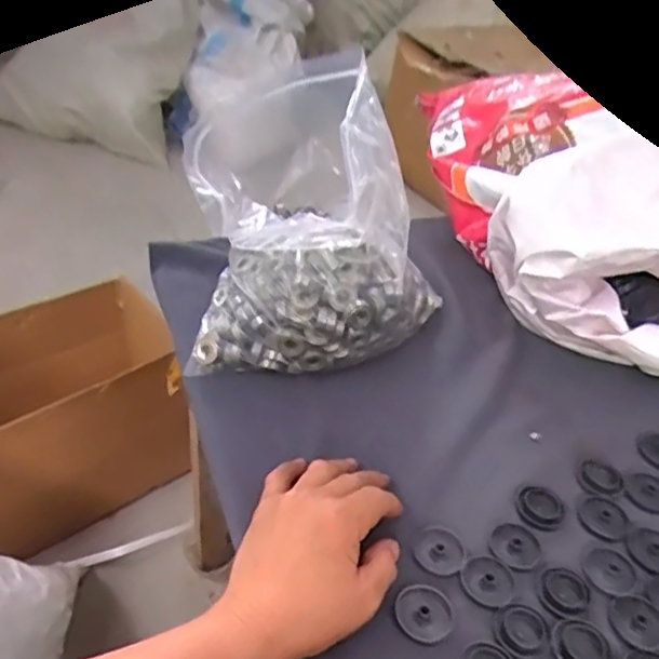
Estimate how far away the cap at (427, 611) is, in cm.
39.6
